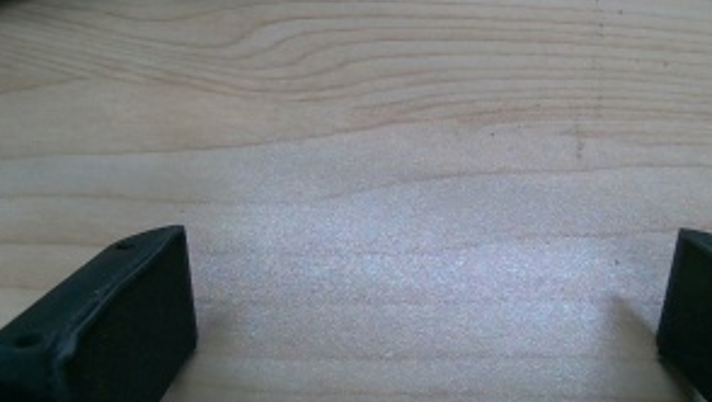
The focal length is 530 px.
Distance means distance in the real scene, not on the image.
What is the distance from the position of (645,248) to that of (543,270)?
0.02 metres

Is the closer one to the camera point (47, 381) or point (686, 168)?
point (47, 381)

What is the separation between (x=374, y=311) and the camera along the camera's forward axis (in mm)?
107

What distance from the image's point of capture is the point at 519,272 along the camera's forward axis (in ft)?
0.36

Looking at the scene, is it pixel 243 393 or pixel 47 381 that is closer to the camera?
pixel 47 381

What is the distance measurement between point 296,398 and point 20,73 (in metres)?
0.11

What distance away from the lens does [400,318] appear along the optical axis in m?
0.11

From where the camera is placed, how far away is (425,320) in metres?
0.11

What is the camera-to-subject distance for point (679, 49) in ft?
0.44

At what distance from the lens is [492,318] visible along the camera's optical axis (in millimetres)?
105

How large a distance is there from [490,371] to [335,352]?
3.1 cm

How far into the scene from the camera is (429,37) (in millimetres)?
136

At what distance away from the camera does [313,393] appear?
0.334 feet

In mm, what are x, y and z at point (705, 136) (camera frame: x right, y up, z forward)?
(83, 15, 121)

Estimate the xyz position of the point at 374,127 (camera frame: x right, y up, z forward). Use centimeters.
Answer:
(0.4, 1.7, 12.5)

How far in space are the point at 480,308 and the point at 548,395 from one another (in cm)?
2.1

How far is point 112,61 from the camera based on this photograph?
5.58 inches

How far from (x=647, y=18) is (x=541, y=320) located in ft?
0.29

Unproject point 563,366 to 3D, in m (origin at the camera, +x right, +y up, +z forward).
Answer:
(0.041, -0.033, 0.100)

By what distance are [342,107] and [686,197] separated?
81mm

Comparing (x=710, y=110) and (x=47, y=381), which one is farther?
(x=710, y=110)
